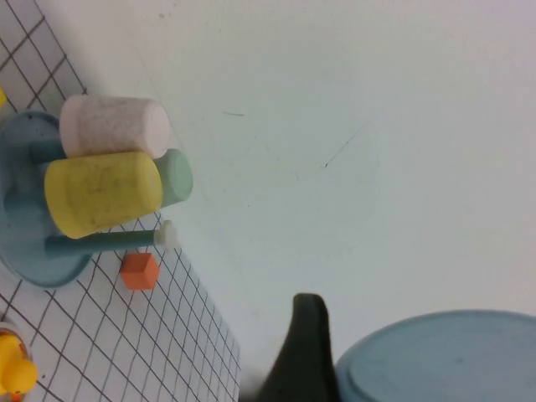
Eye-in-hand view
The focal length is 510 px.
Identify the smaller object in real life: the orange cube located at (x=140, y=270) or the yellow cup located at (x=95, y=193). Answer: The orange cube
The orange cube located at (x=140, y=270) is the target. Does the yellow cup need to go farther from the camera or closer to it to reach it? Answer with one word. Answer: Farther
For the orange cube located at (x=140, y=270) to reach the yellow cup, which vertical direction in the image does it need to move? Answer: Up
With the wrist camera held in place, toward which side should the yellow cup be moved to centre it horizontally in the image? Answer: Right
